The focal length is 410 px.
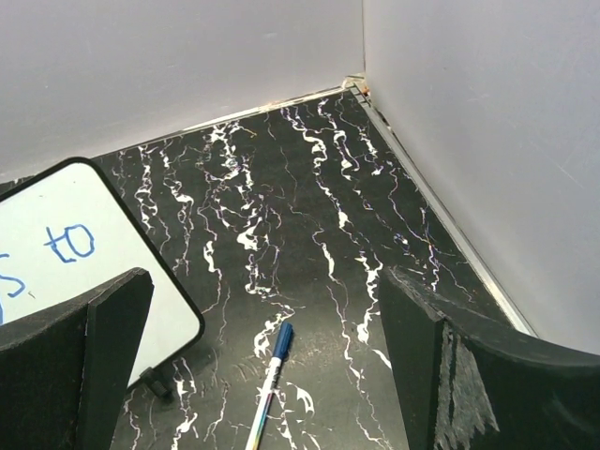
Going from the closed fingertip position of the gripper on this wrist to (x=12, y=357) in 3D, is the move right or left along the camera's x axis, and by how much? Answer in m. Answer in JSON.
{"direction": "left", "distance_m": 0.038}

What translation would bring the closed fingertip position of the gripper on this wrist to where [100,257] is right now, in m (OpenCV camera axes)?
(-0.167, 0.010, 0.213)

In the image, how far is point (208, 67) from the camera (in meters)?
0.68

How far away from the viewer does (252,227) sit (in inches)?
21.24

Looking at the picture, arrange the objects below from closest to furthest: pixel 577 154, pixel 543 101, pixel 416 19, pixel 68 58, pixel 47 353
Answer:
pixel 47 353 → pixel 577 154 → pixel 543 101 → pixel 416 19 → pixel 68 58

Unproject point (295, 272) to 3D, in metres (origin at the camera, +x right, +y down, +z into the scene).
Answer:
(-0.005, 0.056, 0.481)

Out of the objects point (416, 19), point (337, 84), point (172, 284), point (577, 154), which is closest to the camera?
point (577, 154)

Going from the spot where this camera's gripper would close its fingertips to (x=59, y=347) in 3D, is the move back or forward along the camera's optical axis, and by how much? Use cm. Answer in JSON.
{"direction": "back", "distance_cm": 6.4}

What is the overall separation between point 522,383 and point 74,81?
748 millimetres

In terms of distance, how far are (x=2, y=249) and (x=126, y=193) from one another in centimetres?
30.4

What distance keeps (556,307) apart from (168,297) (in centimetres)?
36.4

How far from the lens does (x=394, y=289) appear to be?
131 millimetres

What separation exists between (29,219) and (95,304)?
29.4 centimetres

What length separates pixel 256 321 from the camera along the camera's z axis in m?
0.44

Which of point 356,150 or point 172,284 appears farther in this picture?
point 356,150

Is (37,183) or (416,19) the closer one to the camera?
(37,183)

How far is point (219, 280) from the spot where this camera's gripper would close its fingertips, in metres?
0.35

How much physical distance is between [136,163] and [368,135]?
38.6 cm

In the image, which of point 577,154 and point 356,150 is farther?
point 356,150

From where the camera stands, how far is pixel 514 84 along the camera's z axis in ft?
1.19

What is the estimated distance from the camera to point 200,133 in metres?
0.71

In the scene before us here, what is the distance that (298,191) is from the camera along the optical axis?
0.57m

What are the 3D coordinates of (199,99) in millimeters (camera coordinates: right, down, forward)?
(-179, -222, 716)

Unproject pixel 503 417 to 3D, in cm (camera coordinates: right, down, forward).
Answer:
(3.4, 3.2, 6.8)

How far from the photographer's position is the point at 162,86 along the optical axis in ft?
2.24

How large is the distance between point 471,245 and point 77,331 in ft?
1.50

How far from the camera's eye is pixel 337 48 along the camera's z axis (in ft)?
2.35
